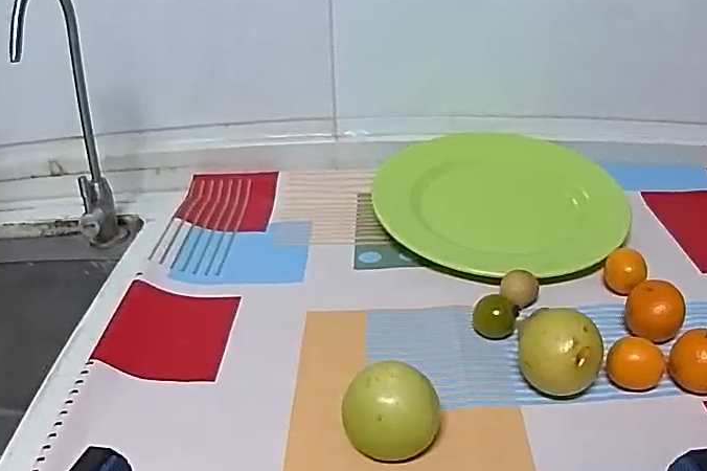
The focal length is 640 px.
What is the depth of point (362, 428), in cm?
30.9
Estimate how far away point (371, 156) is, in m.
0.636
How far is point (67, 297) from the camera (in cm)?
56.6
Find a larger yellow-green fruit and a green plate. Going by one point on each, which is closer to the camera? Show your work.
Larger yellow-green fruit: at (561, 345), depth ≈ 34.2 cm
Green plate: at (485, 204), depth ≈ 56.3 cm
Comparison: 34.2 < 56.3
Closer: larger yellow-green fruit
